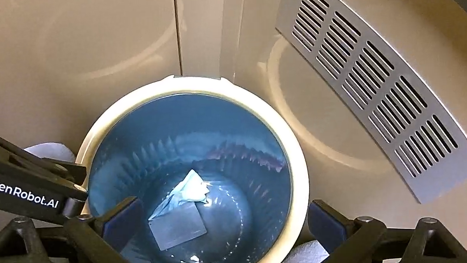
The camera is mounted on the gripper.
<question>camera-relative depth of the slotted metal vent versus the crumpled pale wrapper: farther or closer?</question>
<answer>closer</answer>
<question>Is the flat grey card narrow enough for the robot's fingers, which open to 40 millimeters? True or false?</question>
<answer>false</answer>
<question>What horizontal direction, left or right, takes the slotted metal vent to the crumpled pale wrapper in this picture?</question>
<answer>left</answer>
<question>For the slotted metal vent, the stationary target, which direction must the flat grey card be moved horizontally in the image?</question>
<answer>right</answer>
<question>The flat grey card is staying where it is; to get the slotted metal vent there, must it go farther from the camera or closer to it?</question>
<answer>farther</answer>
